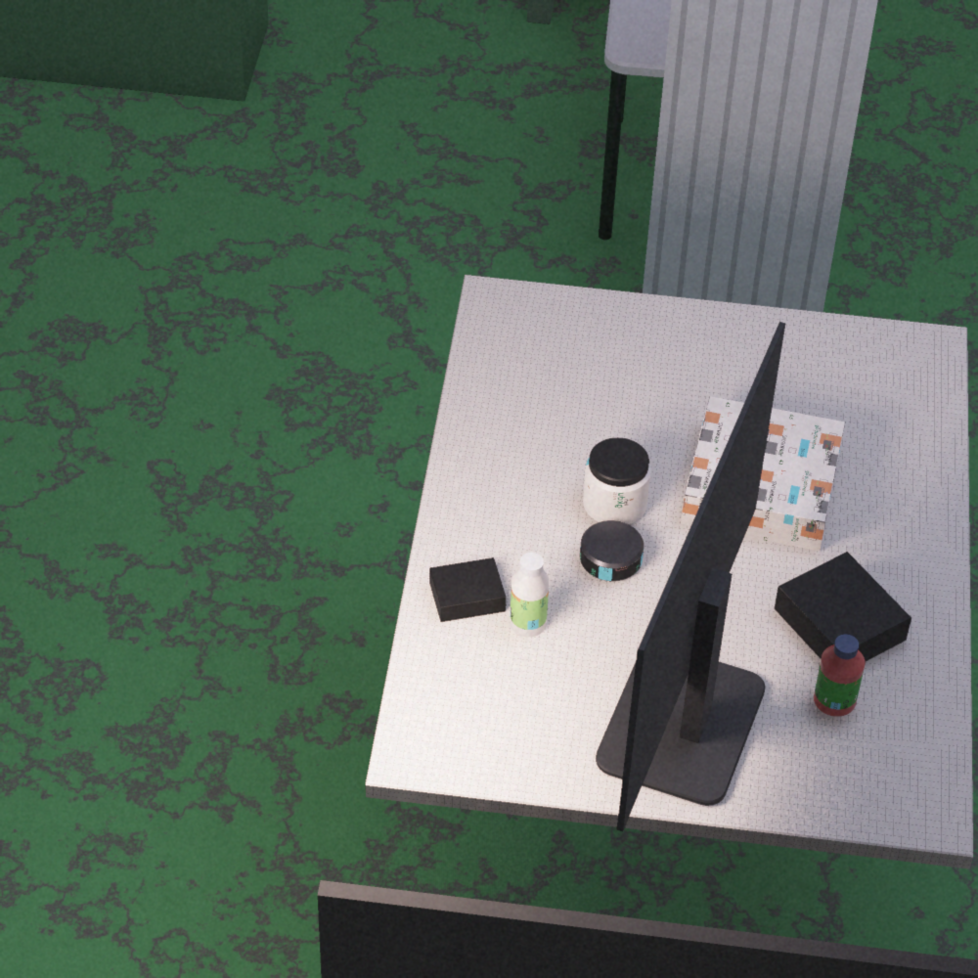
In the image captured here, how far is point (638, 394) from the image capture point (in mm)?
3490

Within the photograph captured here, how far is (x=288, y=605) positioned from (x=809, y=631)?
142.1 centimetres

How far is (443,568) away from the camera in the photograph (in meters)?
3.218

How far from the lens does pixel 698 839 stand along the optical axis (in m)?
4.042

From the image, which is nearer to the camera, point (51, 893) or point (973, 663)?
point (51, 893)

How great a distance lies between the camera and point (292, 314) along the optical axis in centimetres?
486.5

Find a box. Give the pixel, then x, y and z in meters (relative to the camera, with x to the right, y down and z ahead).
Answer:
[466,590], at (-0.029, 0.133, 3.194)

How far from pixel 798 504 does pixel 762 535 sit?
0.068 meters

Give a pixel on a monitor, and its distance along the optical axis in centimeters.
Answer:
(695, 638), 291.9 centimeters

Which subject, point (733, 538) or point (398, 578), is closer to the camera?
point (733, 538)

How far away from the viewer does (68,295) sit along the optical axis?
16.023ft

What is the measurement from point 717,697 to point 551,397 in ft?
1.902

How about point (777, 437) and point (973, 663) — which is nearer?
point (777, 437)

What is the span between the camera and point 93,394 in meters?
4.699

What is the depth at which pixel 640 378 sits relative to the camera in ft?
11.520

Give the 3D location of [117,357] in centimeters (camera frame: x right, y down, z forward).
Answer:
(-72.8, -25.8, 477.0)

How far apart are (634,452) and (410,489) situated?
131.8cm

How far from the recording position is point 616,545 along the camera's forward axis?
10.659ft

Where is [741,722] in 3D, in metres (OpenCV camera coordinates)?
(0.321, 0.296, 3.087)
